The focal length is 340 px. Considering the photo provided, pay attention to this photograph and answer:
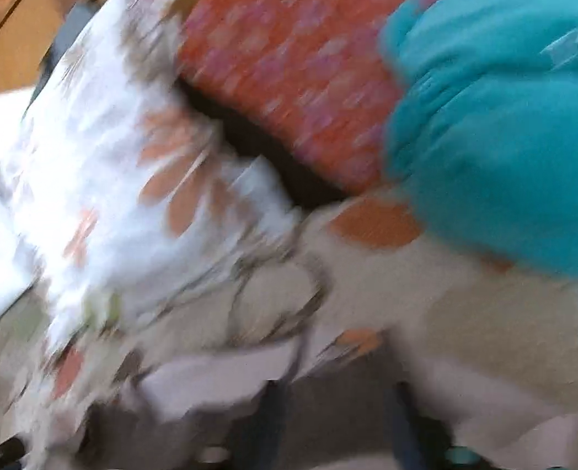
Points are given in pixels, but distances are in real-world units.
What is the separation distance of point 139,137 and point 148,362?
0.232 metres

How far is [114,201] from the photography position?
34.1 centimetres

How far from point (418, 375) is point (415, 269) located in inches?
3.67

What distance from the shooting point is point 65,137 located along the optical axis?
13.31 inches

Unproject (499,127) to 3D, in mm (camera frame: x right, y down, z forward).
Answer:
(123, -72, 170)

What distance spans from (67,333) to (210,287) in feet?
0.902

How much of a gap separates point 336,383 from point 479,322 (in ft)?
0.339

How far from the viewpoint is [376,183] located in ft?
1.316

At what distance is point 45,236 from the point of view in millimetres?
409

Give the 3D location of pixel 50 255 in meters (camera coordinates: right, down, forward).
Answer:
(-0.349, 0.010, 0.406)

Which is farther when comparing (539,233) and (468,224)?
(468,224)

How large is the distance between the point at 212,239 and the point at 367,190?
18.9 cm

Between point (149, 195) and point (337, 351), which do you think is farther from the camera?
point (149, 195)

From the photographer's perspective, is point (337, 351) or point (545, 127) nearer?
point (545, 127)

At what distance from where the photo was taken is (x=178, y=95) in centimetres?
33.9

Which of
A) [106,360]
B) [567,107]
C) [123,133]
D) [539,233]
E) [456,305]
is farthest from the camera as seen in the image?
[106,360]

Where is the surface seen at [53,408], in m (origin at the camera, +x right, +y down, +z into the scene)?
(-0.338, 0.212, 0.339)

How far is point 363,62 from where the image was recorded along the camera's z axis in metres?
0.319

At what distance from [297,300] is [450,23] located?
25.4 cm

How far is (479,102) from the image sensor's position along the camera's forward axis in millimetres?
183

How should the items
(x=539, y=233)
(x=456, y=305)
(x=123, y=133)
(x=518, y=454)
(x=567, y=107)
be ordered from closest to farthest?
(x=518, y=454)
(x=567, y=107)
(x=539, y=233)
(x=456, y=305)
(x=123, y=133)

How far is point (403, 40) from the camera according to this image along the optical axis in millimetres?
241

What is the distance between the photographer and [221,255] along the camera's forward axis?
365 mm
